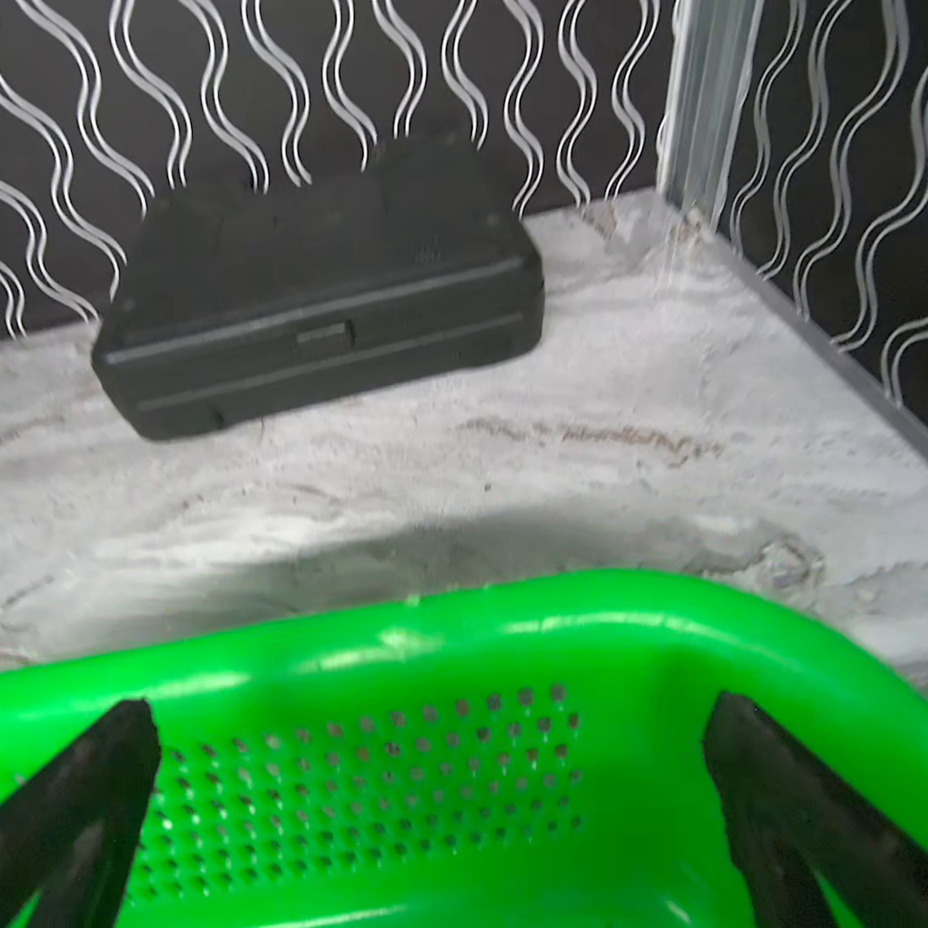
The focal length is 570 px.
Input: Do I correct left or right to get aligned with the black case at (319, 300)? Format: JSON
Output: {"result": "left"}
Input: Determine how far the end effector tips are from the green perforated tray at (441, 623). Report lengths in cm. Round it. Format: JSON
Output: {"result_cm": 3}
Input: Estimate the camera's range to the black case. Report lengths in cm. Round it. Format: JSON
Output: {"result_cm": 28}
